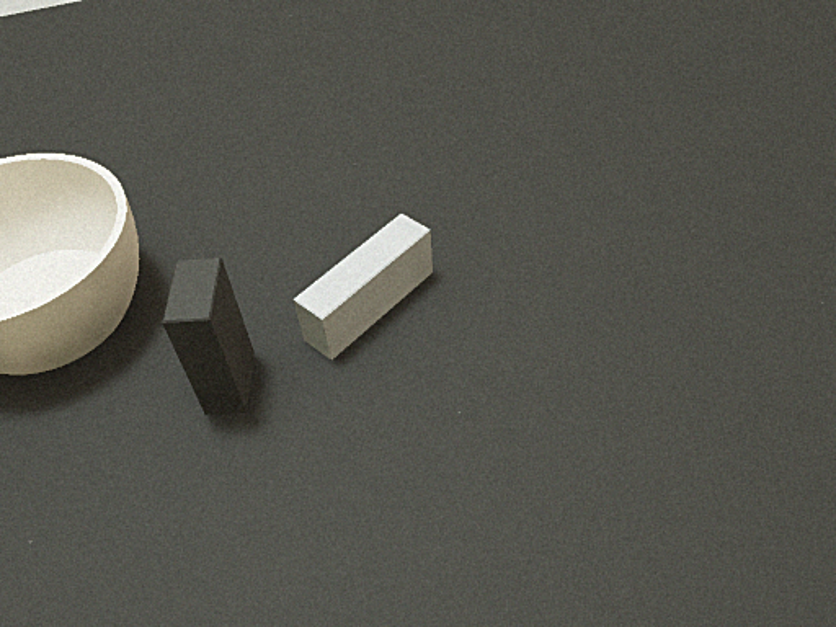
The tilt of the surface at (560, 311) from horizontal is 0 degrees.
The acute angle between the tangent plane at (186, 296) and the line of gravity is 90 degrees.
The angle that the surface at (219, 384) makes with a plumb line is 0 degrees.
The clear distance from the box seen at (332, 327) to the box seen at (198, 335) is 2.6 cm.
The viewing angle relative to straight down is 41 degrees.
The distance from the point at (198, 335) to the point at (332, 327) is 7.2 cm.
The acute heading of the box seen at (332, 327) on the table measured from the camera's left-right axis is 48 degrees.
